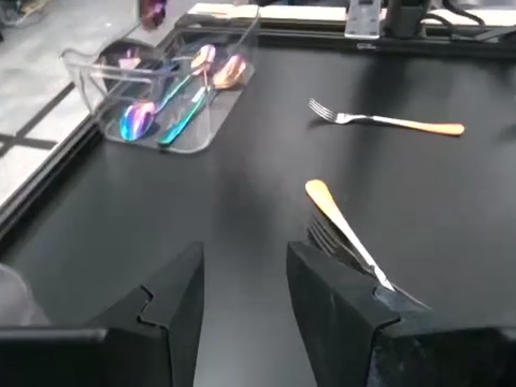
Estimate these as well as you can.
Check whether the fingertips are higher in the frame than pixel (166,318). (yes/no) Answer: yes
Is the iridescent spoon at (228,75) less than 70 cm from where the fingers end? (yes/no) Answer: yes
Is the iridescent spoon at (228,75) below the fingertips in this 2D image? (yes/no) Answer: no
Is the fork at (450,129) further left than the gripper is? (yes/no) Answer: no
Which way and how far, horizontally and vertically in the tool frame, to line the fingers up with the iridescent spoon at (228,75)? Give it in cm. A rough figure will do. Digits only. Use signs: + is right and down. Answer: (1, -5)
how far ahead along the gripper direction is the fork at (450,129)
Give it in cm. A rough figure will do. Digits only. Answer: 29
